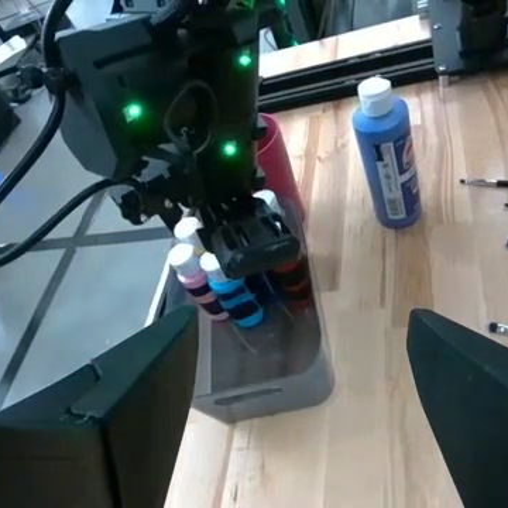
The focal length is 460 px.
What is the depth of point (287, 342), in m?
0.46
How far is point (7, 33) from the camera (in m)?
4.02
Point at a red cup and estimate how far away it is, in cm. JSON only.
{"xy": [273, 160], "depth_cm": 45.6}
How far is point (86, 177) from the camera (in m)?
2.54
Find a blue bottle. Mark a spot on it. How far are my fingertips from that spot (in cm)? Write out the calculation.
Where the fingertips would meet: at (307, 338), depth ~ 11.0 cm
Blue bottle: at (383, 113), depth ~ 39.4 cm
Forward = object depth - fingertip depth = 39.4 - 11.0 = 28.4 cm
Right of the fingertips ~ 9.2 cm
Down from the fingertips ~ -14.4 cm
Distance = sqrt(forward**2 + right**2 + down**2) = sqrt(28.4**2 + 9.2**2 + (-14.4)**2) = 33.1 cm
